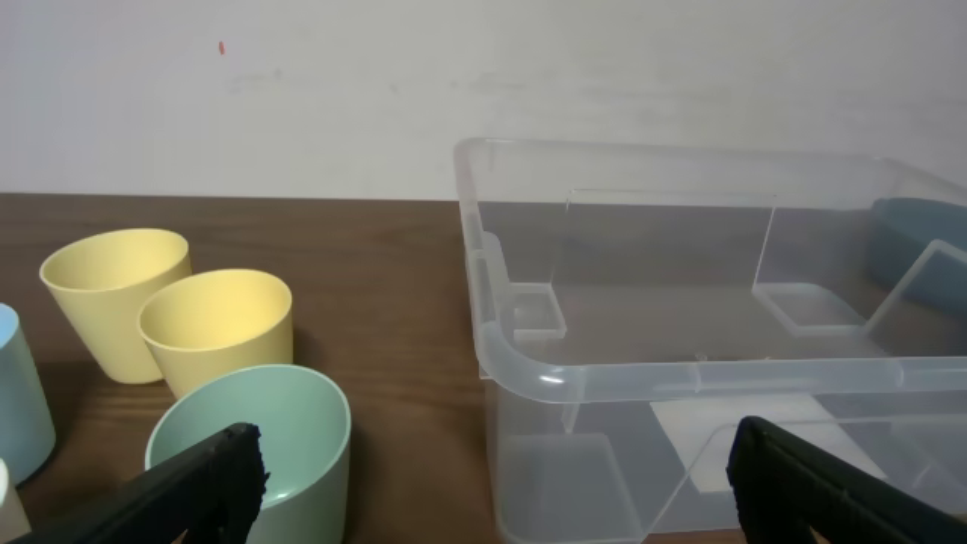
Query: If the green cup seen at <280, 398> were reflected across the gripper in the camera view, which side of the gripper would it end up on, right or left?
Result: Right.
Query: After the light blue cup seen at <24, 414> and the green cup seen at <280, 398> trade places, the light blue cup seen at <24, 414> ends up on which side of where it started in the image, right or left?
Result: Right.
